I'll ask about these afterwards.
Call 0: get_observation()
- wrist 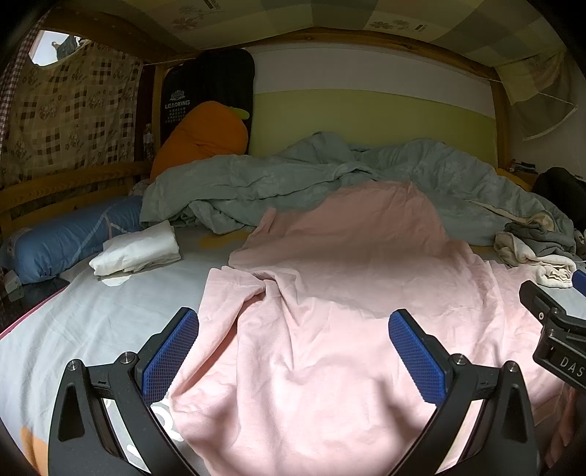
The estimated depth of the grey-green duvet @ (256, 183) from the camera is 62.9 cm.
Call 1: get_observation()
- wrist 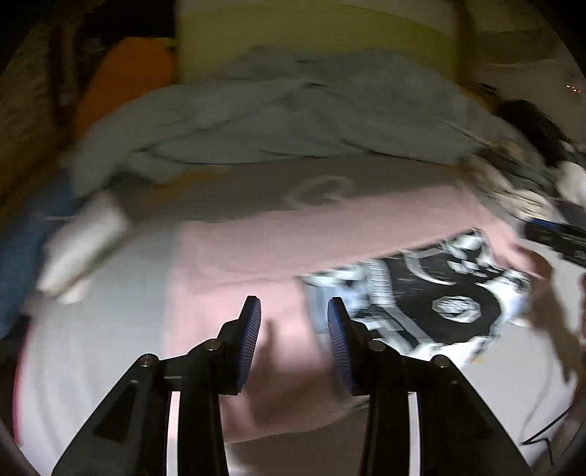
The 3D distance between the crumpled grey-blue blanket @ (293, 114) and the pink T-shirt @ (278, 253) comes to 36.9 cm.
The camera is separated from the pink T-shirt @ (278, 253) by 24.8 cm.
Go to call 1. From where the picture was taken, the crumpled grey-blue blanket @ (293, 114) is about 45.2 cm away.
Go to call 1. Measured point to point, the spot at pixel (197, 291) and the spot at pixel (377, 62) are 89.7 cm apart.
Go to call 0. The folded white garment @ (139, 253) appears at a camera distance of 32.2 cm.
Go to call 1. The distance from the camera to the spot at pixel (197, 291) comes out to 21.0 cm.
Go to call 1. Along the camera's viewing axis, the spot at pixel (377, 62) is 57.1 cm out.
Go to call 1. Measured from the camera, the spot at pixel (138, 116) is 39.4 cm away.
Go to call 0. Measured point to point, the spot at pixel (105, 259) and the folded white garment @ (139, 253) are 7.0 cm apart.
